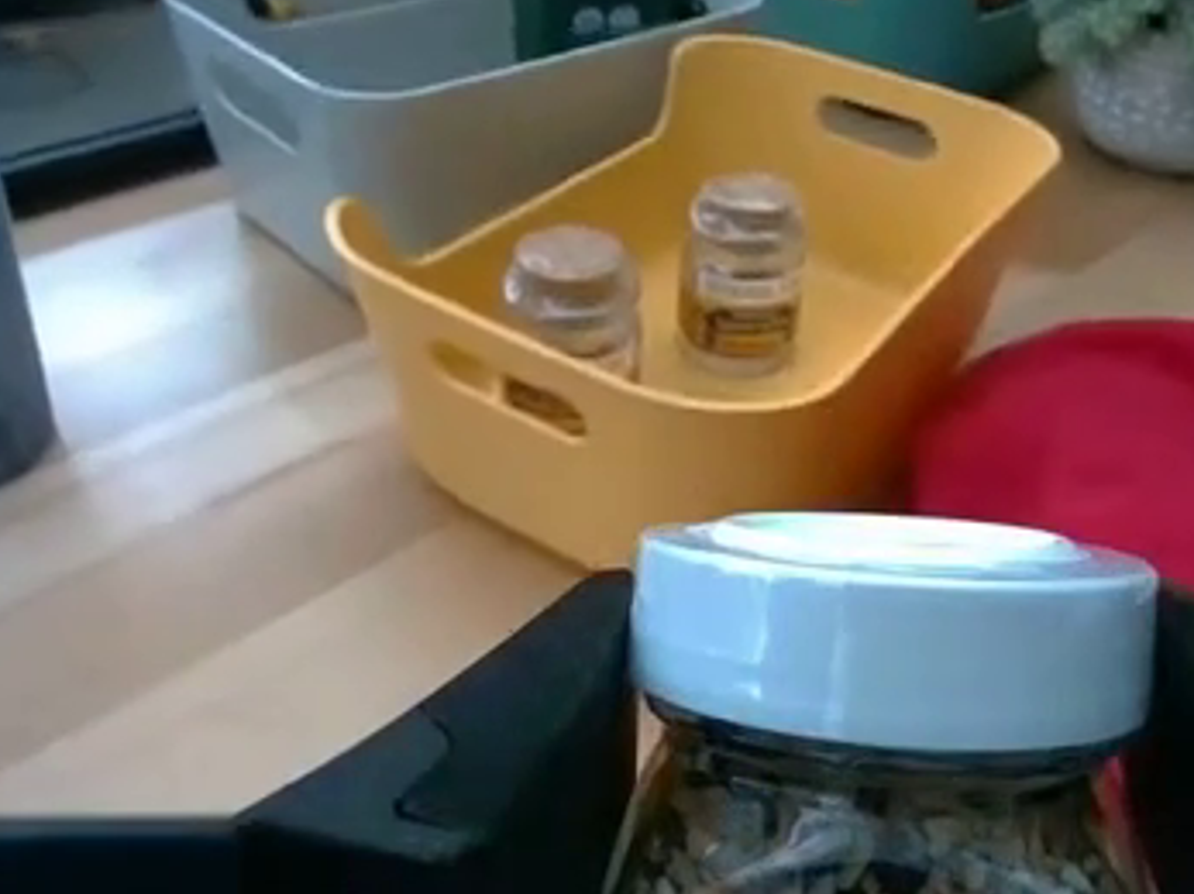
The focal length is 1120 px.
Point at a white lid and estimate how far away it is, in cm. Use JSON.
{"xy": [913, 634], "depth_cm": 7.6}
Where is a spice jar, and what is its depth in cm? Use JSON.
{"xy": [875, 875], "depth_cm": 7.8}
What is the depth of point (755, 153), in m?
0.42
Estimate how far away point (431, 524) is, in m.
0.31
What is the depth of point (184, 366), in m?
0.36
